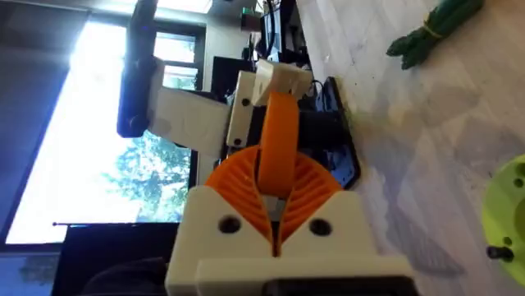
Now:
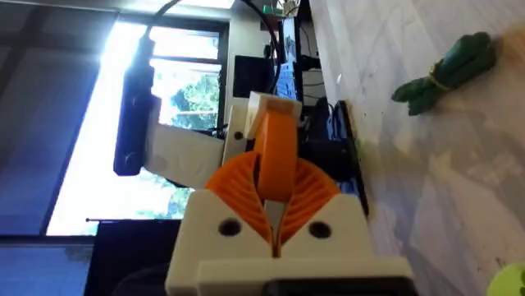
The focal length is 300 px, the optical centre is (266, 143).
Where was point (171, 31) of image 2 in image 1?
hidden
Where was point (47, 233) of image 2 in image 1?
[7, 241]
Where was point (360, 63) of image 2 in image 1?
[349, 38]
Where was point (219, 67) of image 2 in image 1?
[195, 70]
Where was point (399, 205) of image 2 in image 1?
[392, 158]
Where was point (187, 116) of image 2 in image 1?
hidden
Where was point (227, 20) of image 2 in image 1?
[204, 25]
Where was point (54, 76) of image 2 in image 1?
[19, 75]
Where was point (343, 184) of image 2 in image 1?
[334, 154]
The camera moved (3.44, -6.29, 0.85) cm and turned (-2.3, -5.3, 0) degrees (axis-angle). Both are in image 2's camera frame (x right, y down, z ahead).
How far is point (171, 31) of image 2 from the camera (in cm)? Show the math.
In image 1: hidden, so can't triangulate
Depth by eye ≈ 225.6 cm
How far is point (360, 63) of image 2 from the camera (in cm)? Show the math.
In image 1: (349, 38)
Lens distortion: small
Without the rotation = (349, 38) rotated by (2.3, 5.3, 0) degrees = (381, 21)
Disparity in y = 21 − 63 = -42 px
Pixels from centre = 21 − 143 = -122 px
Depth = (focal length × move down − pixels from centre × move ahead) / disparity = (300 × (-6.29) − (-122) × 0.85) / (-42) = (-1887 − (-103.7)) / (-42) = -1783.3 / (-42) = 42.5 cm
